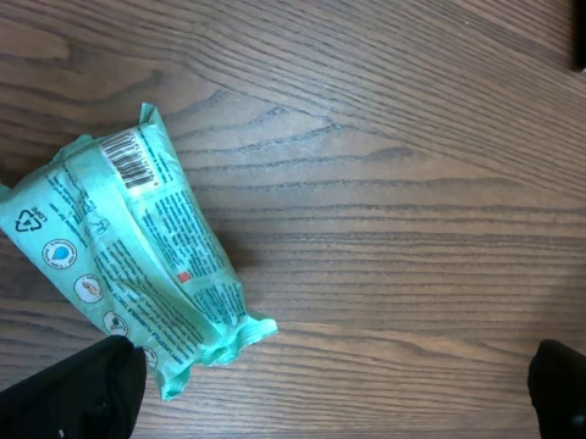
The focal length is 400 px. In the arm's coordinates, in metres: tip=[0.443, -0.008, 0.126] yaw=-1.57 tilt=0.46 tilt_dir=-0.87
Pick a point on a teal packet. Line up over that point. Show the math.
Teal packet: pixel (99, 215)
Where the gripper would land: (238, 243)
Gap right in the image ≈ -0.061 m
Gap up in the image ≈ 0.023 m
Image right, in the arm's axes = (cos(yaw), sin(yaw)) = (cos(-1.57), sin(-1.57)) = (0.001, -1.000)
Image up, in the arm's axes = (-sin(yaw), cos(yaw)) = (1.000, 0.001)
Move = gap right × image right + gap up × image up = -0.061 × (0.001, -1.000) + 0.023 × (1.000, 0.001) = (0.023, 0.061) m
New position = tip + move = (0.443, -0.008) + (0.023, 0.061) = (0.466, 0.053) m
Distance to move = √(0.023² + 0.061²) = 0.065 m
Lined up already (within 0.02 m)? 0.065 ≥ 0.02, so no
